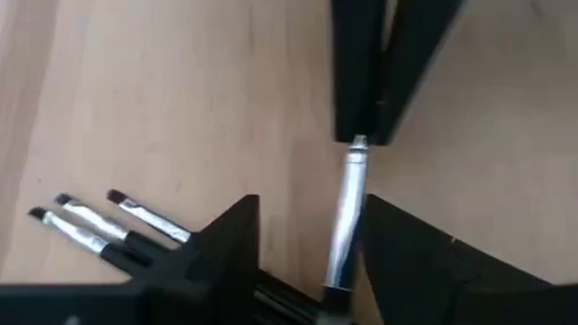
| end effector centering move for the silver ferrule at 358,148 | 1.2 centimetres right and 2.2 centimetres up. |
